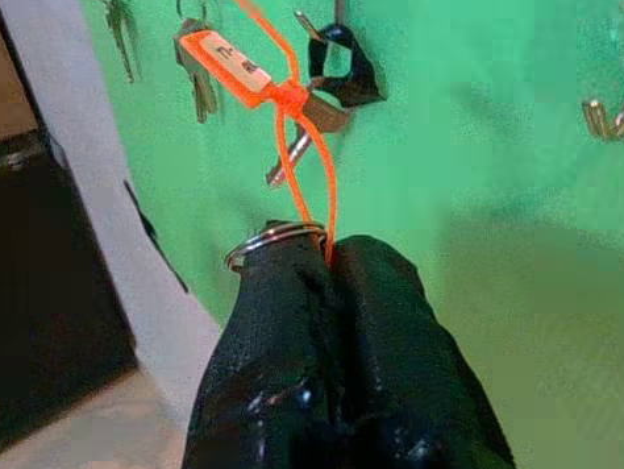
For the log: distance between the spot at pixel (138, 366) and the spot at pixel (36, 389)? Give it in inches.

6.8 inches

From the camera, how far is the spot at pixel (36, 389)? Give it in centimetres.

90.0 centimetres

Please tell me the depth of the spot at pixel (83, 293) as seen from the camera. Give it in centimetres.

86.7 centimetres

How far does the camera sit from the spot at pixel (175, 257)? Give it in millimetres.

455 millimetres

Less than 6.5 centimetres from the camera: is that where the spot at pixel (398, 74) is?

no

